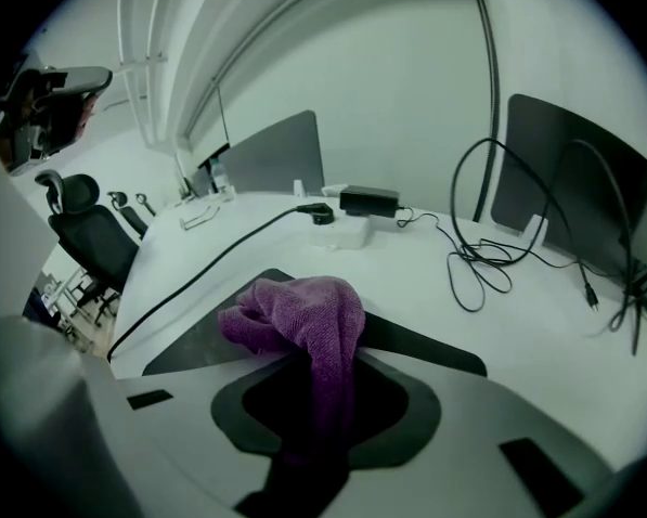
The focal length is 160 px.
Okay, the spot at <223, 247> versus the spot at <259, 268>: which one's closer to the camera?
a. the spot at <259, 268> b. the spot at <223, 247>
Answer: a. the spot at <259, 268>
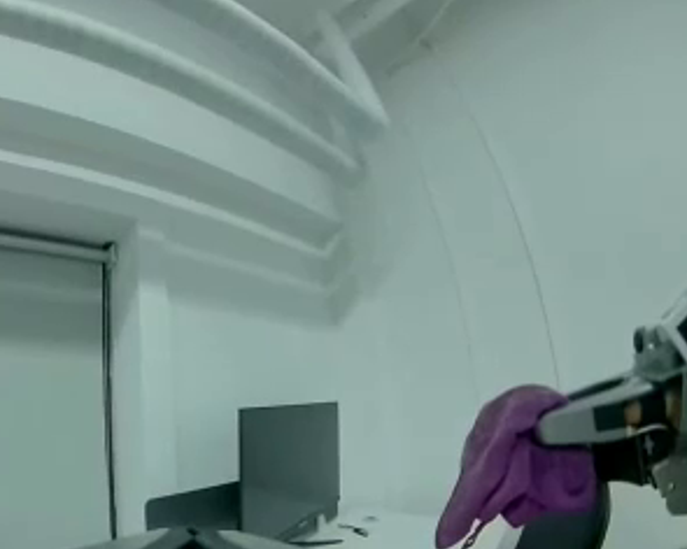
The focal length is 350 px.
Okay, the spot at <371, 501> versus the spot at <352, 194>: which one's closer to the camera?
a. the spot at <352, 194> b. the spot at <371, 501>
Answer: b. the spot at <371, 501>
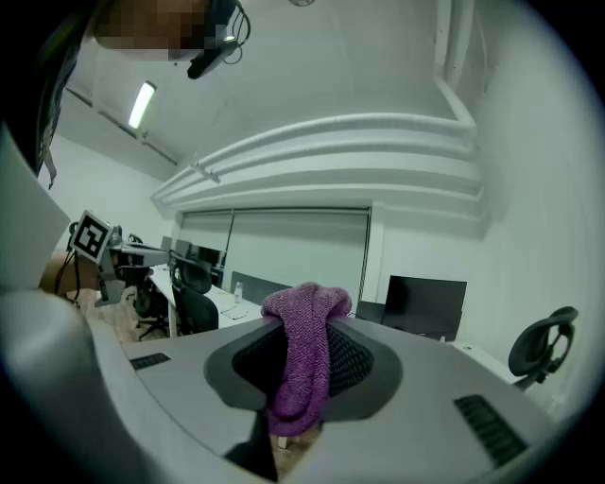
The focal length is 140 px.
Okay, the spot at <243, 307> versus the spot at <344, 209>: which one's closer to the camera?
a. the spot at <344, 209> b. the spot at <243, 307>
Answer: b. the spot at <243, 307>
